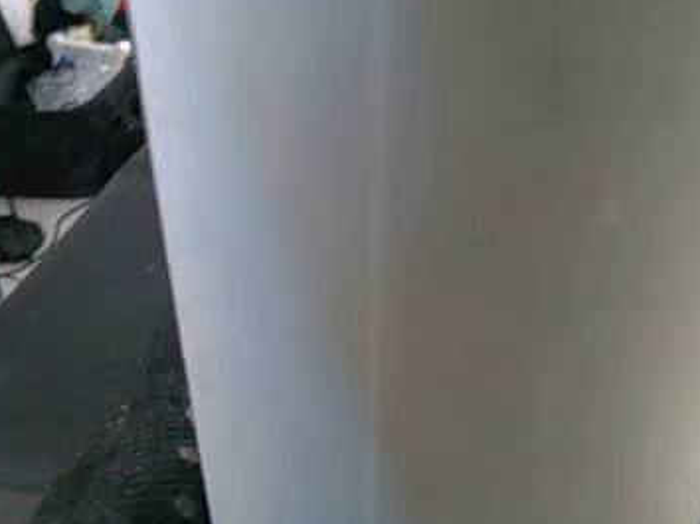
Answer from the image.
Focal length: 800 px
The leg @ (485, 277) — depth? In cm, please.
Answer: 4.9cm
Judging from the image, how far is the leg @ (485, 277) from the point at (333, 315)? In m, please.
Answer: 0.010m
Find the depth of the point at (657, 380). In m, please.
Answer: 0.054m
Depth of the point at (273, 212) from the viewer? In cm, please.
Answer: 5.2cm
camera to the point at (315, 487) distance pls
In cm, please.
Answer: 5.9cm
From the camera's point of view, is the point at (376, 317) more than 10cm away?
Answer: nope
